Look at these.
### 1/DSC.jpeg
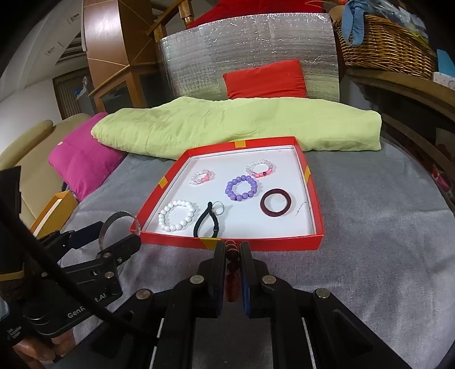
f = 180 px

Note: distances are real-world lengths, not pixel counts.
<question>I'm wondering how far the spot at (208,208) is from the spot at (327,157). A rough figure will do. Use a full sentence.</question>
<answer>The real-world distance between the spot at (327,157) and the spot at (208,208) is approximately 11 in.</answer>
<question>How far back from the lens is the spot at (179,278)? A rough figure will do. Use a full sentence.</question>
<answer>Along the camera's viewing axis, the spot at (179,278) is 7 in out.</answer>
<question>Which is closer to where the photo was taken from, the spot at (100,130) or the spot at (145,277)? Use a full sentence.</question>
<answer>Of the spot at (100,130) and the spot at (145,277), nearest the camera position is the spot at (145,277).</answer>
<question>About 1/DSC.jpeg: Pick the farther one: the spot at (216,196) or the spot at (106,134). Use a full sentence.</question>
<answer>When the spot at (216,196) and the spot at (106,134) are compared by camera distance, the farther is the spot at (106,134).</answer>
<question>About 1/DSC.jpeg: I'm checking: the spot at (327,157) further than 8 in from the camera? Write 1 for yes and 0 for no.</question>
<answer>1</answer>
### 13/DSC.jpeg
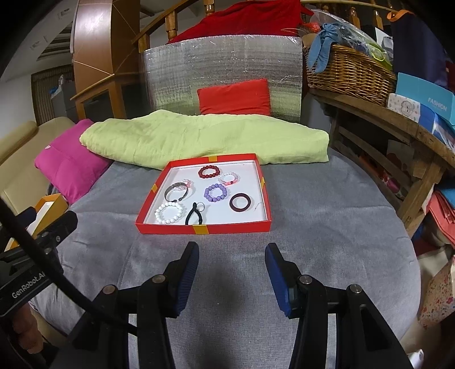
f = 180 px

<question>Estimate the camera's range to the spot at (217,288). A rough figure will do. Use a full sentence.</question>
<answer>The distance between the lens and the spot at (217,288) is 9 in.</answer>
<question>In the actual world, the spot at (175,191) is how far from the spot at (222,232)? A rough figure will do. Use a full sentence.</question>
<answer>Taking depth into account, the spot at (175,191) and the spot at (222,232) are 7 in apart.</answer>
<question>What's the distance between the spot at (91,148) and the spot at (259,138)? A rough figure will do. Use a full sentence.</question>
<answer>A straight line from the spot at (91,148) to the spot at (259,138) would be 24 in long.</answer>
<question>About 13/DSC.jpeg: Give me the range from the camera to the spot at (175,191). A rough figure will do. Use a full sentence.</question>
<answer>Measured from the camera, the spot at (175,191) is 17 in away.</answer>
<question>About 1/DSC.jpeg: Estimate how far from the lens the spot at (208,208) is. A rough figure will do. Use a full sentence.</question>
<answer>The z-distance from the camera to the spot at (208,208) is 10 in.</answer>
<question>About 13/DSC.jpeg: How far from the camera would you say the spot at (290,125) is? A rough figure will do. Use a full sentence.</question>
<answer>The range from the camera to the spot at (290,125) is 21 in.</answer>
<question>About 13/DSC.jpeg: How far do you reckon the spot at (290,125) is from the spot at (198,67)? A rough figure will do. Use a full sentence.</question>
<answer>Taking depth into account, the spot at (290,125) and the spot at (198,67) are 28 in apart.</answer>
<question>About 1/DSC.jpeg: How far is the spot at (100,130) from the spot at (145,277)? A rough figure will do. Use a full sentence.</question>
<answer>Measured point to point, the spot at (100,130) and the spot at (145,277) are 21 in apart.</answer>
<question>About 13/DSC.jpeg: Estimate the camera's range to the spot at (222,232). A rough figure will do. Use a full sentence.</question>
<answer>The camera's distance to the spot at (222,232) comes out to 12 in.</answer>
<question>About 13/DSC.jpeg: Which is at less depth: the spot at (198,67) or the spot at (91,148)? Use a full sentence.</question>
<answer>The nearer to the camera, of the spot at (198,67) and the spot at (91,148), is the spot at (91,148).</answer>
